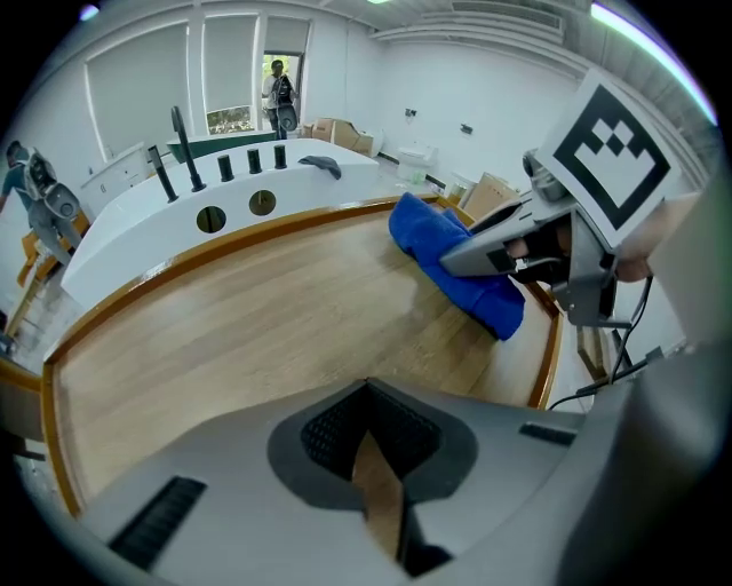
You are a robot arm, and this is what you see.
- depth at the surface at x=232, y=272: 0.12m
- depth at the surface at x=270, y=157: 0.59m
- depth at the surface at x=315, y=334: 0.12m
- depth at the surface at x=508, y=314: 0.13m
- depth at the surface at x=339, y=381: 0.10m
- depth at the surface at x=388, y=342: 0.12m
